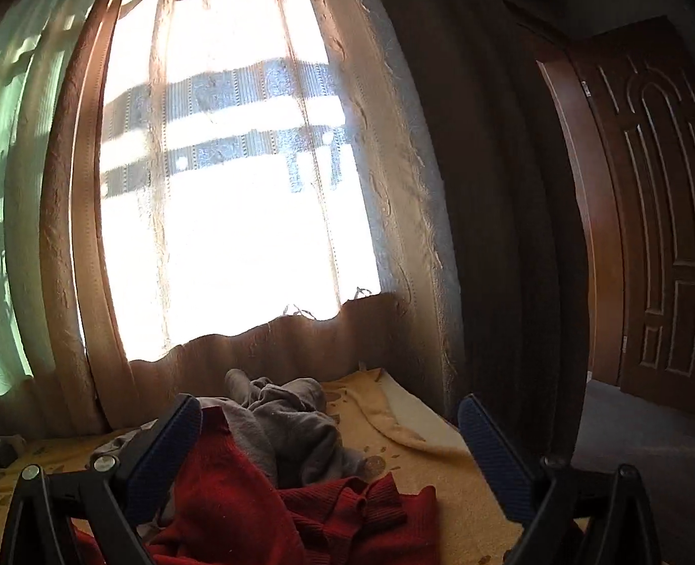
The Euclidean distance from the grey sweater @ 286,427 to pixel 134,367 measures 0.386 m.
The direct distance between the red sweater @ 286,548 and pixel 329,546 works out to 0.044 m.
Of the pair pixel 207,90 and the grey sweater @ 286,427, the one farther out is pixel 207,90.
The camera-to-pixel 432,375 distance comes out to 0.631 m.
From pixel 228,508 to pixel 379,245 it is 0.563 m.
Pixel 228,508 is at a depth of 0.214 m.
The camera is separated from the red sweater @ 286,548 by 0.179 m.
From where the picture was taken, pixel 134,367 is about 0.503 m away.
